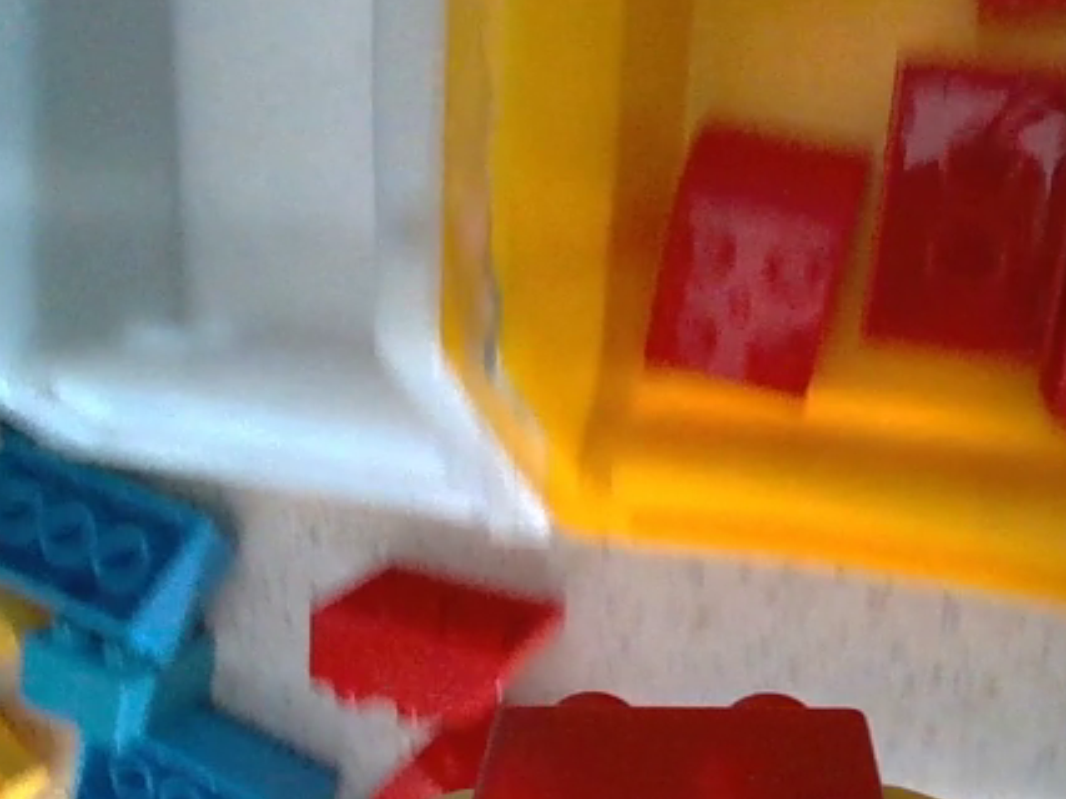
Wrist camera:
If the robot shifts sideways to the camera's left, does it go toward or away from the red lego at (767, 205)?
Away from

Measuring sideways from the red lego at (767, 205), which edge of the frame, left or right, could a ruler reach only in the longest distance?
Left

